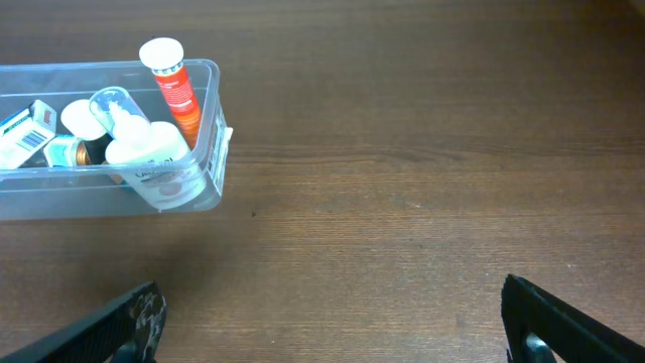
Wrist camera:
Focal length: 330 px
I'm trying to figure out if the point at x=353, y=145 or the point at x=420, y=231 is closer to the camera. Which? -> the point at x=420, y=231
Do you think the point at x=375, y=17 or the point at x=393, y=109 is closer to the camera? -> the point at x=393, y=109
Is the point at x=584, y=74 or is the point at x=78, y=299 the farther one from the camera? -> the point at x=584, y=74
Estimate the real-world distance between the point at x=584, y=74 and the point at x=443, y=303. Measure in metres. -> 0.409 metres
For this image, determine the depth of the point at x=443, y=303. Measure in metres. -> 0.299 metres
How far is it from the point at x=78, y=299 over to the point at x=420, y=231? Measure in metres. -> 0.336 metres
